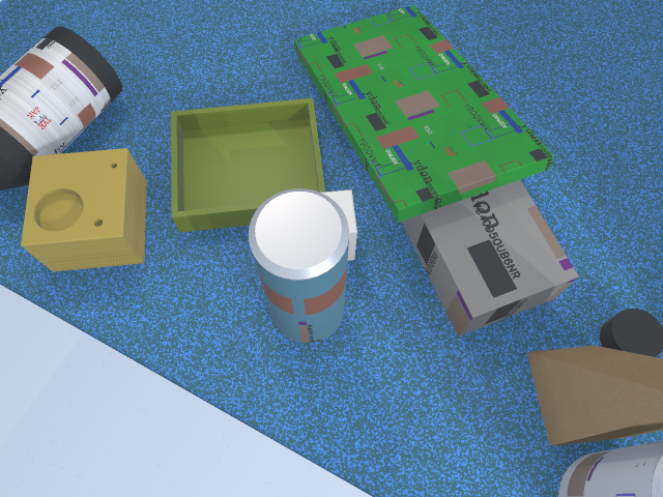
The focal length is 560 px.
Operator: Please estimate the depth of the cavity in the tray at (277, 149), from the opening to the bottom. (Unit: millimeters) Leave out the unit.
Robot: 21
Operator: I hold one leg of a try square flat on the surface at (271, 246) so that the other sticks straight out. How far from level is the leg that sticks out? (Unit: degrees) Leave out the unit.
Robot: 90
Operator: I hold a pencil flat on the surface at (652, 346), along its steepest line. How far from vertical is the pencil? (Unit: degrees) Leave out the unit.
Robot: 90
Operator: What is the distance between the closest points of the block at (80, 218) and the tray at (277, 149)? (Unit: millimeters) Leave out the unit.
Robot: 26
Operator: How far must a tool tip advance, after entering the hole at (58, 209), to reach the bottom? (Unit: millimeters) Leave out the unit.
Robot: 8
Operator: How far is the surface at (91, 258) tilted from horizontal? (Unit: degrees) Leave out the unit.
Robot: 90
